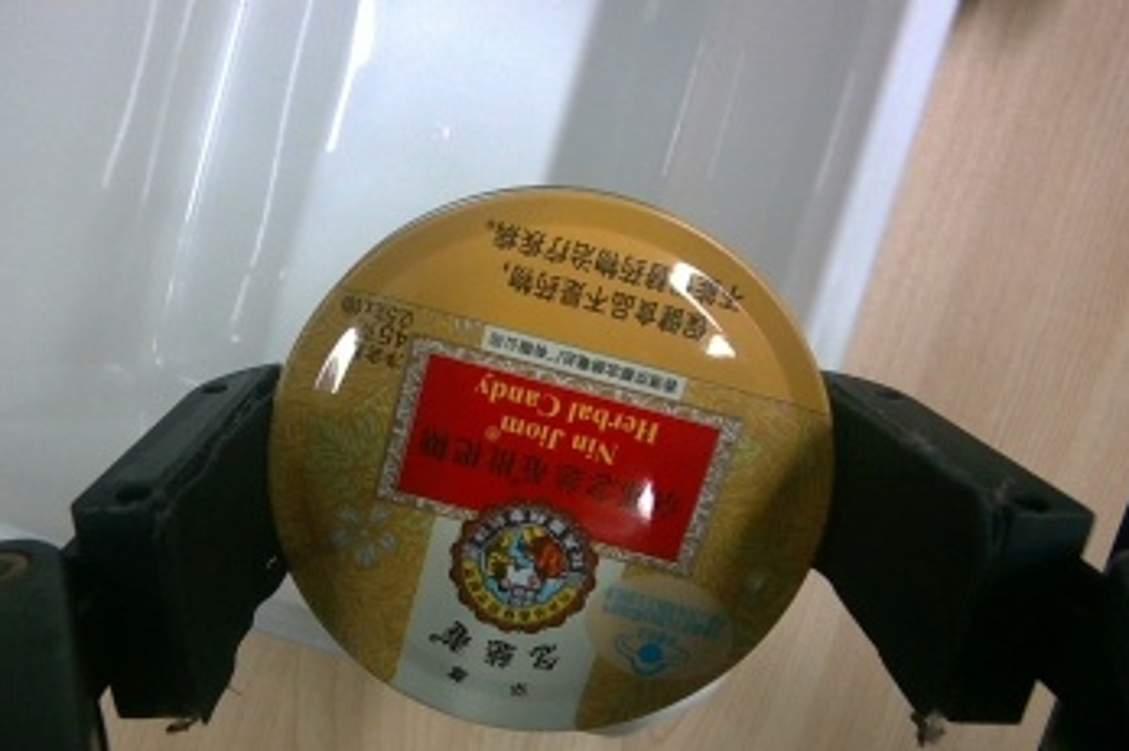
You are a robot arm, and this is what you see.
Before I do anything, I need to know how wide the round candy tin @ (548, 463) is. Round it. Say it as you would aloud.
seven centimetres
